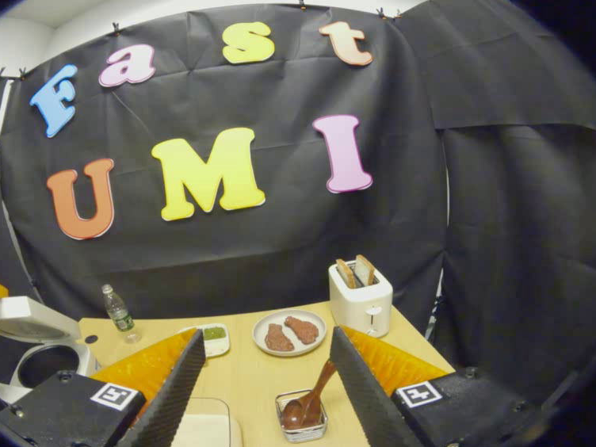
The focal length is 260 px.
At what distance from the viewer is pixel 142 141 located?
742mm

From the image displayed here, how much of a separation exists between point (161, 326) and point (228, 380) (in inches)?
14.62

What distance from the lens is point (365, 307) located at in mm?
543

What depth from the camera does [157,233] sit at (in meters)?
0.793

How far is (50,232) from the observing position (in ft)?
2.028

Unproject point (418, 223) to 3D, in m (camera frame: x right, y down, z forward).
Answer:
(0.493, -0.006, 0.953)

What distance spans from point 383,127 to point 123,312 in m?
1.161

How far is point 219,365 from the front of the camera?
530 mm

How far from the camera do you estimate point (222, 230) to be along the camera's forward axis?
33.04 inches

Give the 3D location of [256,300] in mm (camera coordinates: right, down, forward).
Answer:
(-147, 320, 883)

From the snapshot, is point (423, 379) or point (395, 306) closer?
point (423, 379)

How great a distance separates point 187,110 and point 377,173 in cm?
74.1

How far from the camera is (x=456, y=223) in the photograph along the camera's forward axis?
891 millimetres

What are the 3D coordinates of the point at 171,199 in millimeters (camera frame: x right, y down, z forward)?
(-431, -99, 797)

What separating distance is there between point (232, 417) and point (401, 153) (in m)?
1.073

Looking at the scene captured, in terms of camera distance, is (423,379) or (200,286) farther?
(200,286)

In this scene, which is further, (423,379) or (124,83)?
(124,83)

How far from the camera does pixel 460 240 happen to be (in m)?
0.879

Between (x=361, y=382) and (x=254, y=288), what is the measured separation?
832 millimetres

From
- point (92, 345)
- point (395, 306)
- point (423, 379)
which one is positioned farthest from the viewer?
point (395, 306)

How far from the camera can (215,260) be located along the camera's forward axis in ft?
2.741

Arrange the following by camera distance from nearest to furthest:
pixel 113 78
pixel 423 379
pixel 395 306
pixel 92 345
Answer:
pixel 423 379
pixel 92 345
pixel 113 78
pixel 395 306

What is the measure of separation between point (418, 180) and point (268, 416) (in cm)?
99.6
